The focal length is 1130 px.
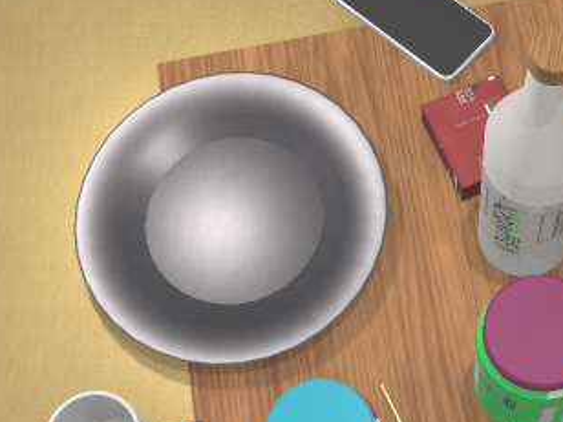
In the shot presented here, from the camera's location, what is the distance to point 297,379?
0.908 meters

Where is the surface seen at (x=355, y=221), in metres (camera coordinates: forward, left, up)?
(0.938, -0.061, -0.009)

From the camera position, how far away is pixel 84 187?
3.195ft

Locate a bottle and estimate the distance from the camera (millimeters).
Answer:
(536,161), 729 millimeters

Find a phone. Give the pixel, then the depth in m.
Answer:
[414,15], 1.012 m

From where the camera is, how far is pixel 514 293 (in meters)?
0.761

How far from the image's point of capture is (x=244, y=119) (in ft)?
3.262

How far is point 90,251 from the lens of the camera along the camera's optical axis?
0.954 metres

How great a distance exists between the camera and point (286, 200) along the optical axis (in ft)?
3.165

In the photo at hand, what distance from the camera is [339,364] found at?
35.76 inches

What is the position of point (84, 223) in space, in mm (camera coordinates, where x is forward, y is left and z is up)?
(963, 165, -11)

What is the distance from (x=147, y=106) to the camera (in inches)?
39.23
